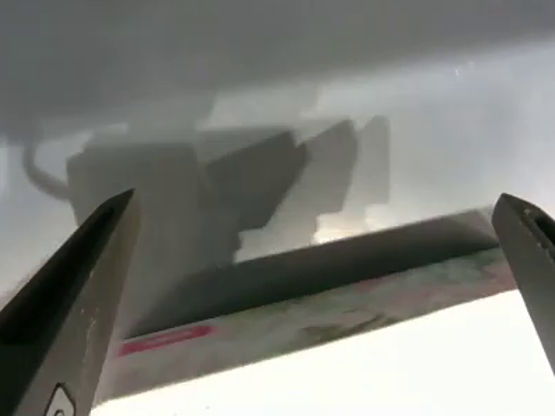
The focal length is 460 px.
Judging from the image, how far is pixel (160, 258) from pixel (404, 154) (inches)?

4.8 inches

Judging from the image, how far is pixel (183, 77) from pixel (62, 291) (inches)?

4.9 inches

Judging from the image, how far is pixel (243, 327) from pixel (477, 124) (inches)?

5.9 inches

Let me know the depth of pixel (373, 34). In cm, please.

21.3 centimetres

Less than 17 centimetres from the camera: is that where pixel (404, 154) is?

No

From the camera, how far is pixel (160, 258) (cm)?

19.3 centimetres

